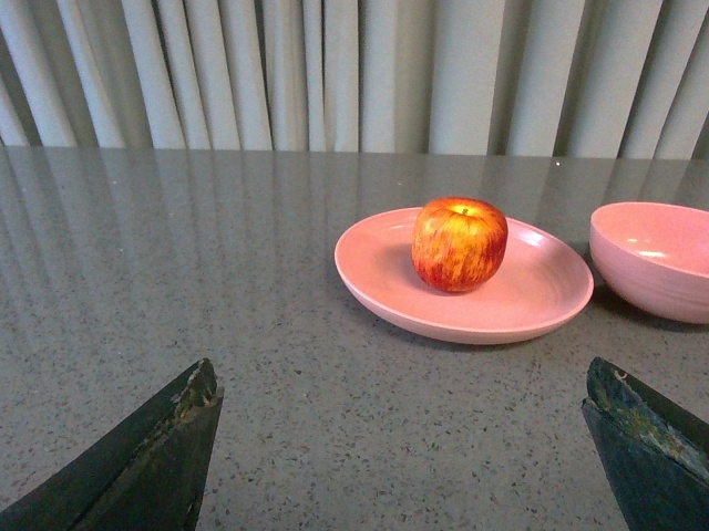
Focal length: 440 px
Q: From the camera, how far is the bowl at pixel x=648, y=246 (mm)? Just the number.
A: 380
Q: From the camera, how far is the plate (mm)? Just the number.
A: 349
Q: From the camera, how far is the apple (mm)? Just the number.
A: 305
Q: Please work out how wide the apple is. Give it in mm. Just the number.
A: 67
